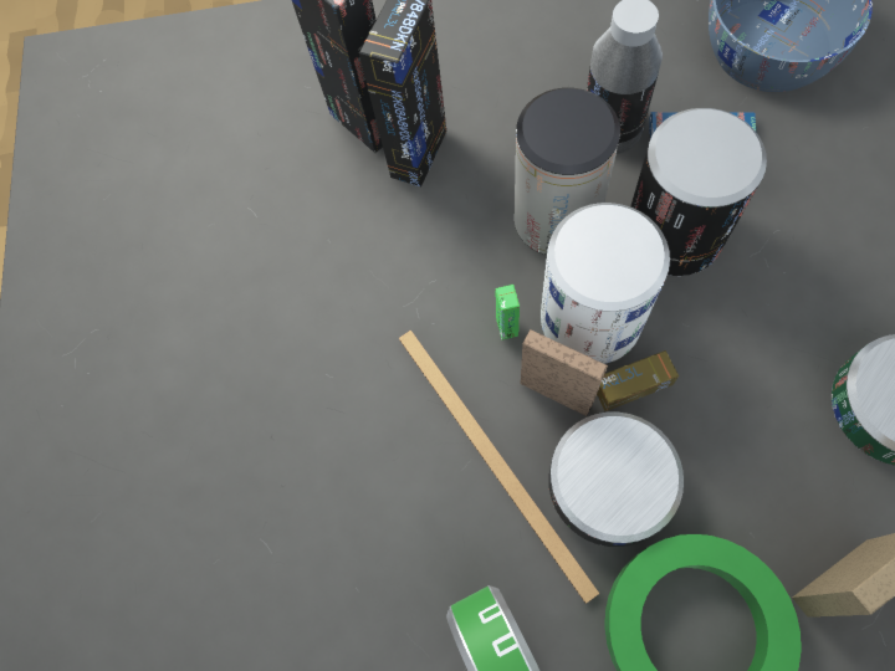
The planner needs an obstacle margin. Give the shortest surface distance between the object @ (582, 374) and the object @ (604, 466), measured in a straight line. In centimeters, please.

~0.7 cm.

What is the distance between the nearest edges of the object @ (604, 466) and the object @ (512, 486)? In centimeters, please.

~0.8 cm.

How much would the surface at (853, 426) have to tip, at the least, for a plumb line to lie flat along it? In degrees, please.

~0°.

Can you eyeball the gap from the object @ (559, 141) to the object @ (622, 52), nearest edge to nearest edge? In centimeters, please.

~3.9 cm.

